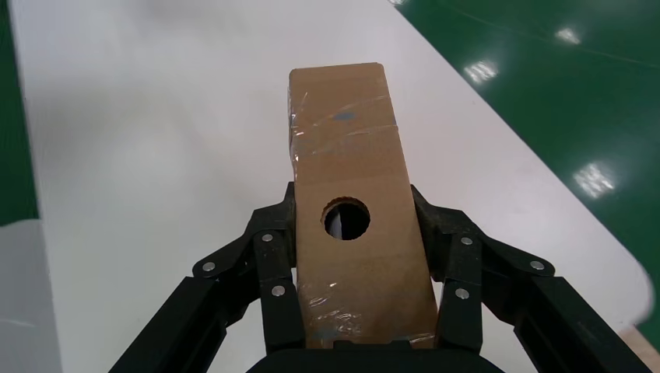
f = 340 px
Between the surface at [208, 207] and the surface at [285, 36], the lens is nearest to the surface at [208, 207].
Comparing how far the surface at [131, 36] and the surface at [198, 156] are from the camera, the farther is the surface at [131, 36].
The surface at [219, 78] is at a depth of 480 mm.
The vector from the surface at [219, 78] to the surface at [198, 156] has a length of 130 mm.
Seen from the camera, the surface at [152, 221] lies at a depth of 388 mm.
